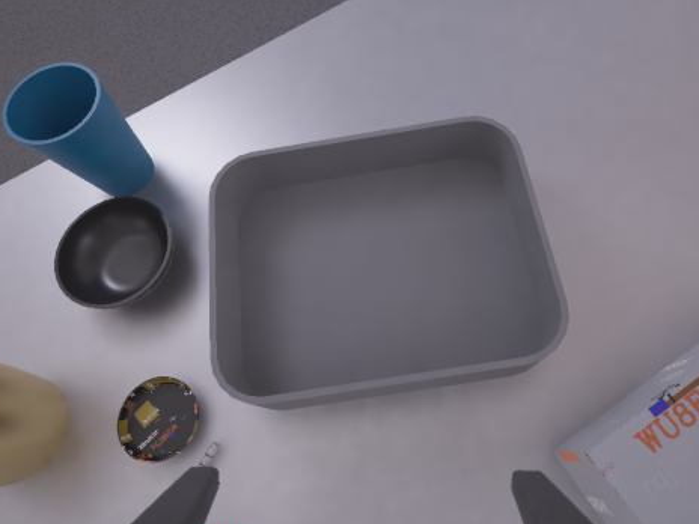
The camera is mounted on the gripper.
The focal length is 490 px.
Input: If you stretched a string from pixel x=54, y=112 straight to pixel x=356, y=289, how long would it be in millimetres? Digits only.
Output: 295
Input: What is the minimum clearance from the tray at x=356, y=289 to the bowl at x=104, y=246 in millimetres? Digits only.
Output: 42
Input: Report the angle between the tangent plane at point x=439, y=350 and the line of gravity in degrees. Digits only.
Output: 90
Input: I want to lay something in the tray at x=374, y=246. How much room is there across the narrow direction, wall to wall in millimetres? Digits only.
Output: 188
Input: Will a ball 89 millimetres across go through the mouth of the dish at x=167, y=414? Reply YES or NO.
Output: NO
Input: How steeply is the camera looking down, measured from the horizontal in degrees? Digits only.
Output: 68
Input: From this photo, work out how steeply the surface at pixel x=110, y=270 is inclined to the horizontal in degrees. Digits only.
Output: 1
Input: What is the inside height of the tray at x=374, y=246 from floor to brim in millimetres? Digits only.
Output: 54
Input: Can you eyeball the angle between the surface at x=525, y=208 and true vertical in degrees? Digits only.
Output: 1
